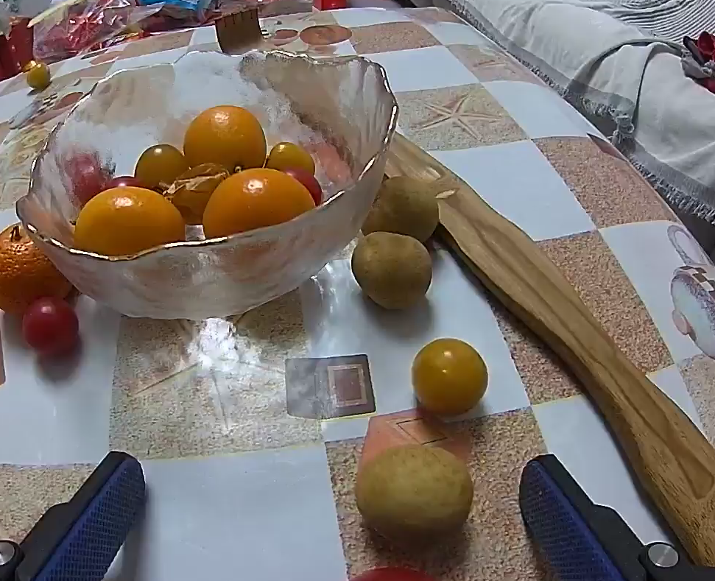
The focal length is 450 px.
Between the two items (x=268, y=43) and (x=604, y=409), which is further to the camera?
(x=268, y=43)

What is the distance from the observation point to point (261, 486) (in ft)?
0.35

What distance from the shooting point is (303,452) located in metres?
0.11

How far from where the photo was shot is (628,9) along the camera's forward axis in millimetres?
1027

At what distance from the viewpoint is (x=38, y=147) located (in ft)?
0.70

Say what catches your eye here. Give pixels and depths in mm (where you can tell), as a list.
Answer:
- yellow tomato (451,376): 112 mm
- brown round fruit (414,492): 90 mm
- long wooden paddle board (569,326): 133 mm
- glass bowl (208,273)
- sofa (652,88): 675 mm

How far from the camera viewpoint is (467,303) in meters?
0.15

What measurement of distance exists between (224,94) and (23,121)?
19.3cm

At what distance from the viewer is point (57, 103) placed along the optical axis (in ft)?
0.83

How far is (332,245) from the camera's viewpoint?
0.413 ft

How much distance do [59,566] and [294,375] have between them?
8.4cm

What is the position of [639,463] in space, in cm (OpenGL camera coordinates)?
(8.2, -4.8, -10.6)

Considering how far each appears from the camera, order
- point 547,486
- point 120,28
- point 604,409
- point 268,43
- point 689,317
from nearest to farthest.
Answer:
point 547,486
point 604,409
point 689,317
point 268,43
point 120,28

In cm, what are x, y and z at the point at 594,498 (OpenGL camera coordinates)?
(6.8, -5.7, -10.6)

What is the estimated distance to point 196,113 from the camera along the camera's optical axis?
0.588ft

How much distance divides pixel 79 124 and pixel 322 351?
128mm

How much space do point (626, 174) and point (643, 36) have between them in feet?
3.02

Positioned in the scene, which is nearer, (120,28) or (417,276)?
(417,276)
